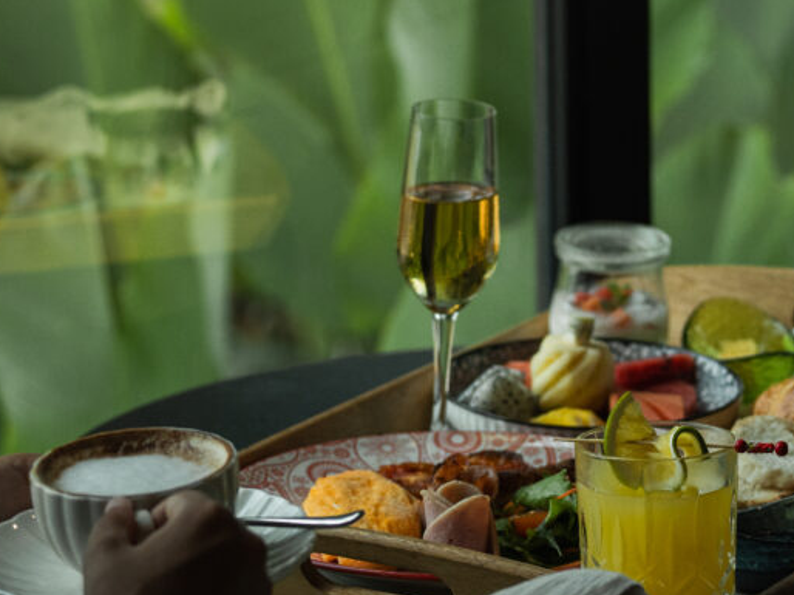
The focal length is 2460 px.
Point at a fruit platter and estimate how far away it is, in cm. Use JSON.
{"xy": [586, 385], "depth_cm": 136.8}
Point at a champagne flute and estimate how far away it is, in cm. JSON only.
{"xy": [448, 218], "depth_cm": 132.9}
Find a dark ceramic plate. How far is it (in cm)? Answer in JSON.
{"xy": [624, 351], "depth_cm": 143.3}
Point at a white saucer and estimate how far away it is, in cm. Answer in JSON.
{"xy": [64, 586], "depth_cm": 106.2}
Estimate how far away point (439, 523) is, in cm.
118.6
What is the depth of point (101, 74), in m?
1.75
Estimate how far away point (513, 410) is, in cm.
136.2
